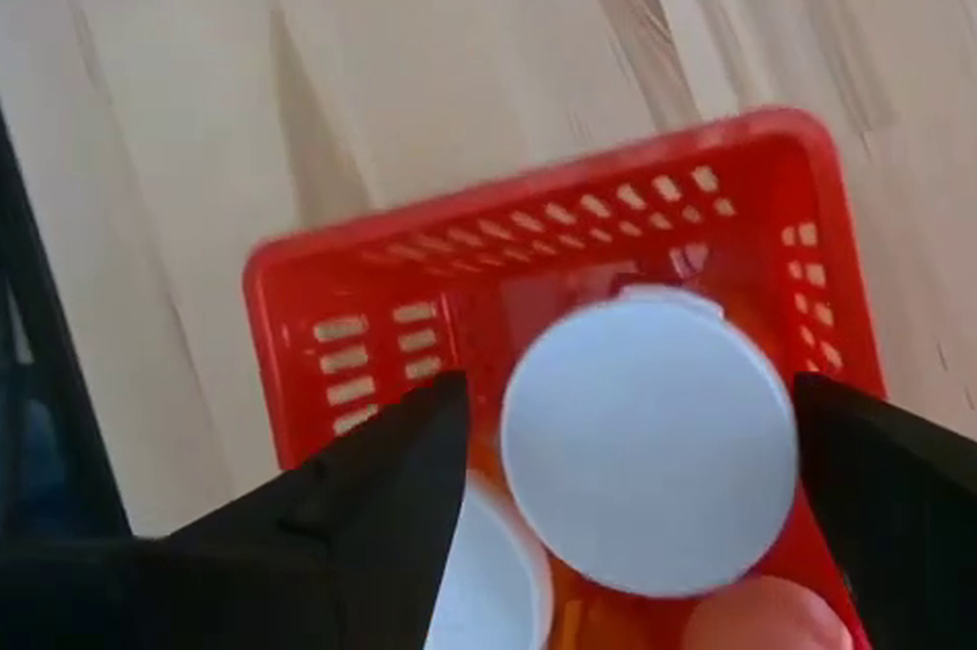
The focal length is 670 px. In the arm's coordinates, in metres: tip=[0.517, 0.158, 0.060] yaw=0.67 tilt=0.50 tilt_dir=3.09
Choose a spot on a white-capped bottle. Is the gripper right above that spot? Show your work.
White-capped bottle: pixel (651, 433)
Where the gripper would land: (639, 396)
Gap right in the image ≈ 0.006 m
Gap up in the image ≈ -0.002 m
Image right, in the arm's axes = (cos(yaw), sin(yaw)) = (cos(0.67), sin(0.67)) = (0.784, 0.621)
Image up, in the arm's axes = (-sin(yaw), cos(yaw)) = (-0.621, 0.784)
Move = gap right × image right + gap up × image up = 0.006 × (0.784, 0.621) + (-0.002) × (-0.621, 0.784) = (0.006, 0.002) m
Goal = tip + move = (0.517, 0.158) + (0.006, 0.002) = (0.523, 0.160) m
Distance to move = √(0.006² + 0.002²) = 0.006 m
Lined up (within 0.02 m)? 0.006 < 0.02, so yes
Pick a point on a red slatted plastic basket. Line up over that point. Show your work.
Red slatted plastic basket: pixel (321, 302)
Where the gripper would land: (639, 396)
Gap right in the image ≈ -0.081 m
Gap up in the image ≈ 0.012 m
Image right, in the arm's axes = (cos(yaw), sin(yaw)) = (cos(0.67), sin(0.67)) = (0.784, 0.621)
Image up, in the arm's axes = (-sin(yaw), cos(yaw)) = (-0.621, 0.784)
Move = gap right × image right + gap up × image up = -0.081 × (0.784, 0.621) + 0.012 × (-0.621, 0.784) = (-0.071, -0.041) m
Goal = tip + move = (0.517, 0.158) + (-0.071, -0.041) = (0.446, 0.117) m
Distance to move = √((-0.071)² + (-0.041)²) = 0.082 m
Lined up before the move (within 0.02 m)? 0.082 ≥ 0.02, so no
